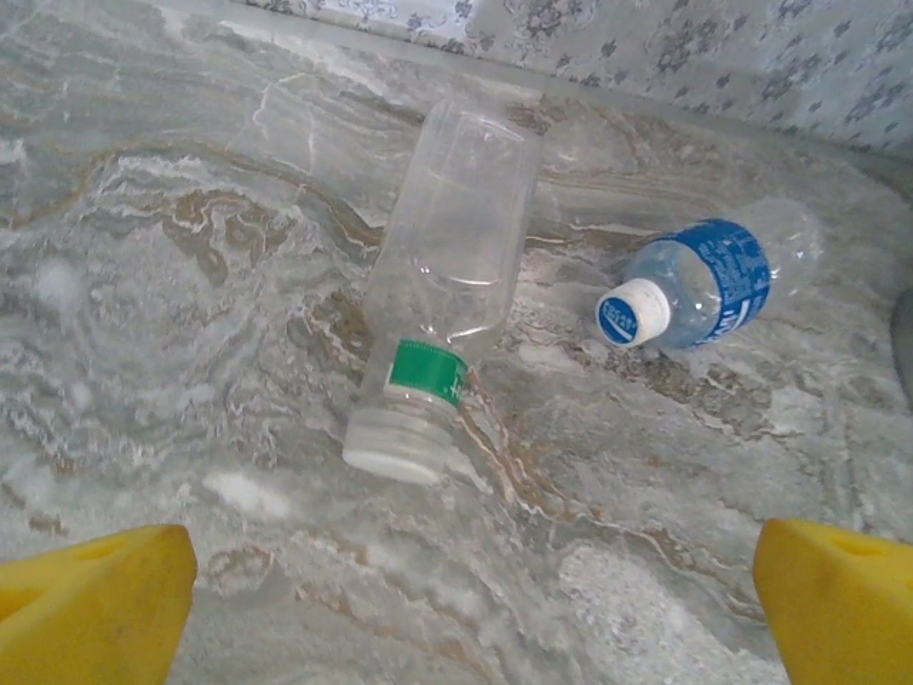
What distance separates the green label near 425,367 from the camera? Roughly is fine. 21 centimeters
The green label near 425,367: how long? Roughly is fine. 3 centimeters
